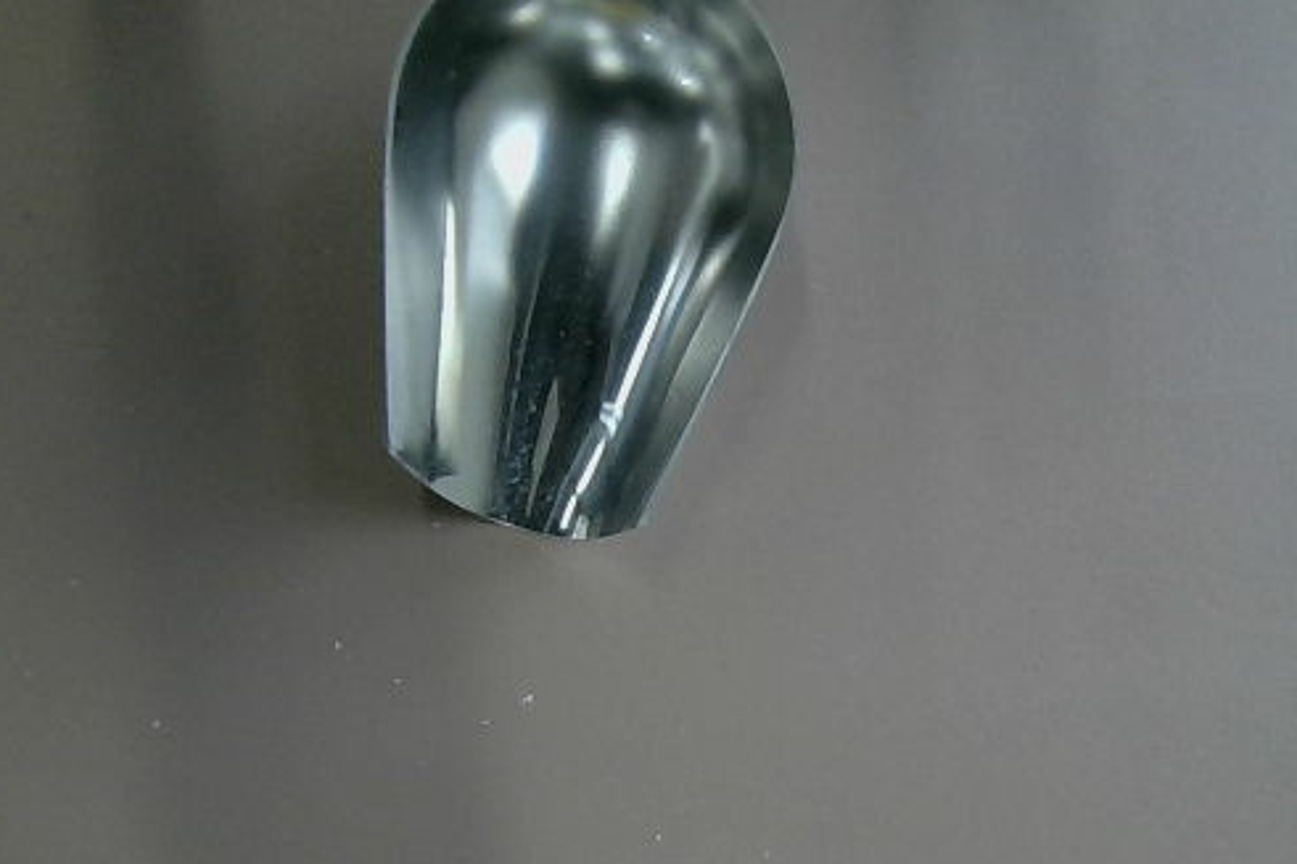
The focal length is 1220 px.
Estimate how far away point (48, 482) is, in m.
0.33
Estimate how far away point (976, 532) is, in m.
0.34
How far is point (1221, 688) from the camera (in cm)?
35.4
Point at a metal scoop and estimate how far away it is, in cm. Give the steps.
Position in the image: (590, 130)
Edges: (386, 258), (764, 258)
Span in the image = 764 - 386 = 378 px
True span ≈ 9.2 cm
Distance = focal length · true span / span in the image = 1220 · 9.2 / 378 = 29.7 cm
